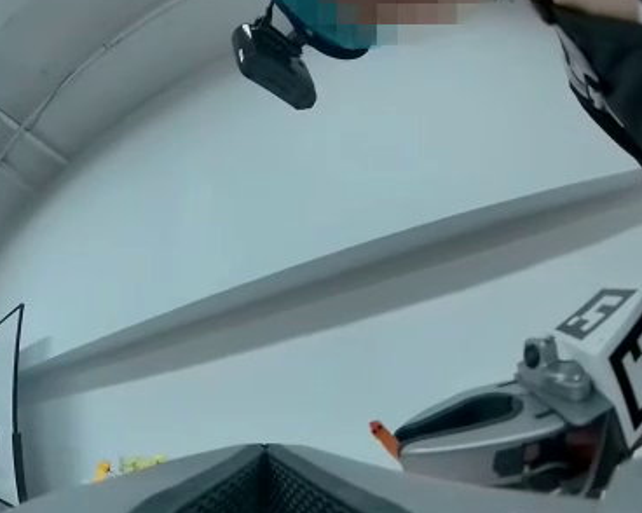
In terms of distance to the camera, between pixel (82, 170) and pixel (358, 185) the larger belongs to pixel (82, 170).
In the real scene, pixel (82, 170) and pixel (393, 210) are separated by 1825 millimetres, point to point.
The estimated depth of pixel (393, 210) from the camera is 739 millimetres.
Between pixel (335, 440) and pixel (306, 129), the more distant from the lens is pixel (306, 129).
Pixel (295, 145) is at a depth of 918 millimetres.
The z-distance from the camera to pixel (124, 252) is 857 millimetres.
